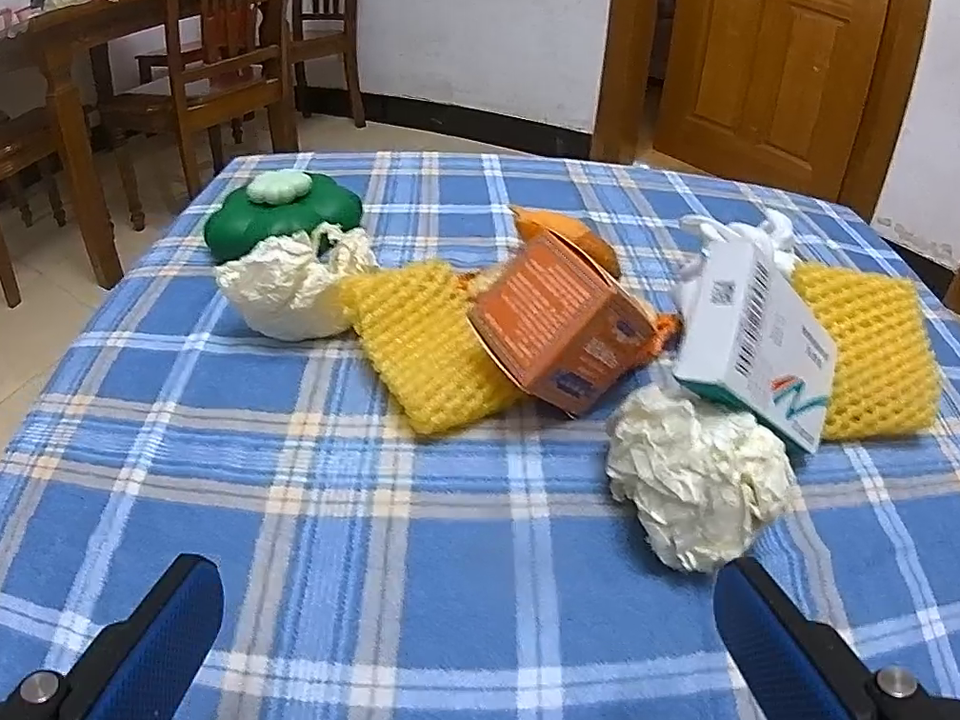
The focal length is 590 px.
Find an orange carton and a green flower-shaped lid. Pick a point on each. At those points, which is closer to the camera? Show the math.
Orange carton: at (556, 322), depth: about 19.8 cm
Green flower-shaped lid: at (260, 210), depth: about 30.7 cm
Compare the depths: 19.8 < 30.7
Closer: orange carton
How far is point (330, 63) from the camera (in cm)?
213.4
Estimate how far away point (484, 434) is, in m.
0.22
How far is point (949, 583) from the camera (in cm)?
16.6
